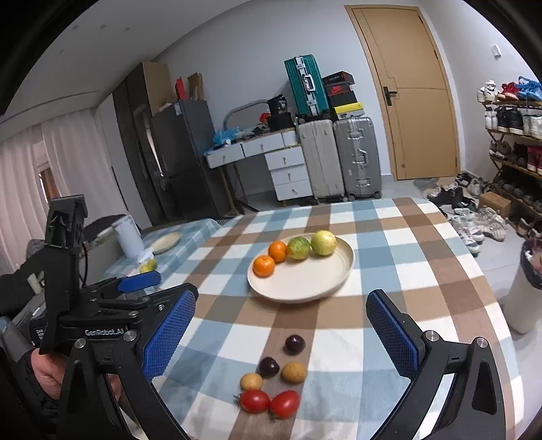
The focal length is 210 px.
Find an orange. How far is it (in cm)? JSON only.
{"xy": [264, 265], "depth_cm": 38.3}
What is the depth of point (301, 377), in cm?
18.7
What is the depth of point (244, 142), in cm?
179.2
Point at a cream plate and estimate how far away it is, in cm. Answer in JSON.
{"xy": [307, 280], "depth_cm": 35.6}
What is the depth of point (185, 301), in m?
0.096
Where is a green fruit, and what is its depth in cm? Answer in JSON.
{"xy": [298, 248], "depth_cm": 39.1}
